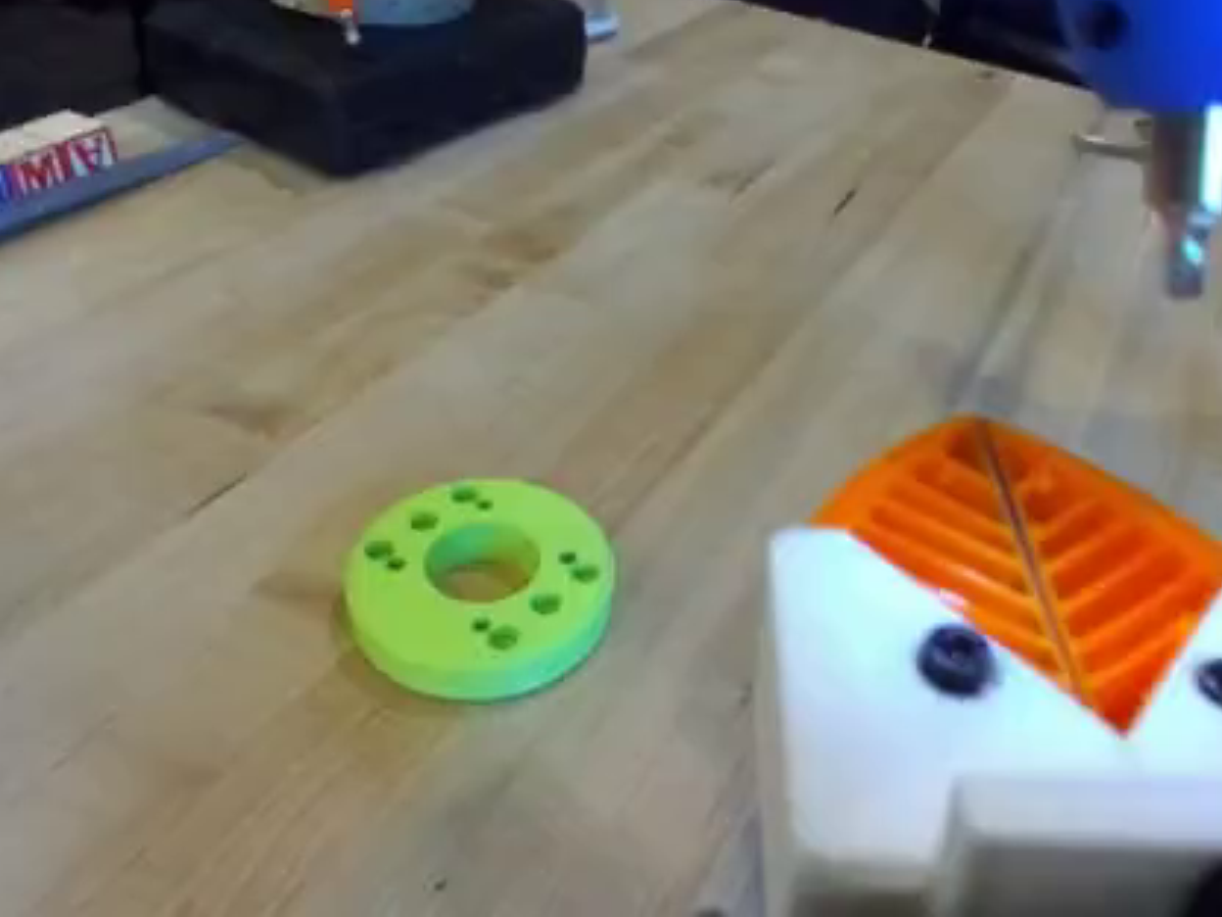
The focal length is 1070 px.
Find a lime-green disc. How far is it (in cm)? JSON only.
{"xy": [477, 568], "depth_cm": 37.6}
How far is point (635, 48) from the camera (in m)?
0.857
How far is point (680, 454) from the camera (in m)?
0.450
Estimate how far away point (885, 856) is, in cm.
9.0
